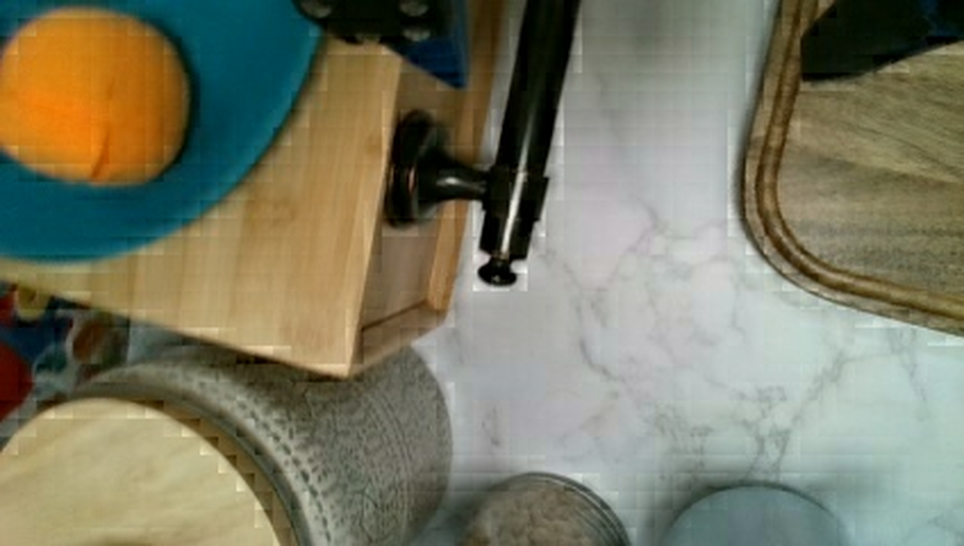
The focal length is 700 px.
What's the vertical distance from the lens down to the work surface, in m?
About 0.366 meters.
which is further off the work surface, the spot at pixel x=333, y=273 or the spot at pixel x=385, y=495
The spot at pixel x=333, y=273.
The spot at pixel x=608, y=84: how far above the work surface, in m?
About 0.000 meters.
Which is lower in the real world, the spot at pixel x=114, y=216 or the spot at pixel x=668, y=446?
The spot at pixel x=668, y=446.
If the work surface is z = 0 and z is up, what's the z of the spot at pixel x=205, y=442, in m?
About 0.152 meters.
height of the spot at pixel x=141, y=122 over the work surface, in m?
About 0.170 meters.
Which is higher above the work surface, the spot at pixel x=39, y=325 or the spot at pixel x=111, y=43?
The spot at pixel x=111, y=43.
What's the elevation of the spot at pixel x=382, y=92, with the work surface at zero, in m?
About 0.131 meters.
